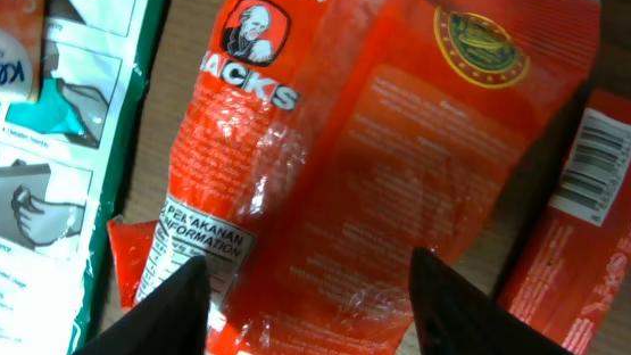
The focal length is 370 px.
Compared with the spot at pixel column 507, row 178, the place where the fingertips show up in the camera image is lower.
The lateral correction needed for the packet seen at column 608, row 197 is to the right.
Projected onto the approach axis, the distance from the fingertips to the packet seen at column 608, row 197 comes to 2.2 cm.
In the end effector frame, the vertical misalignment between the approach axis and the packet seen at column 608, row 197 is 1.3 cm up.
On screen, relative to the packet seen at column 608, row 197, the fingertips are lower.
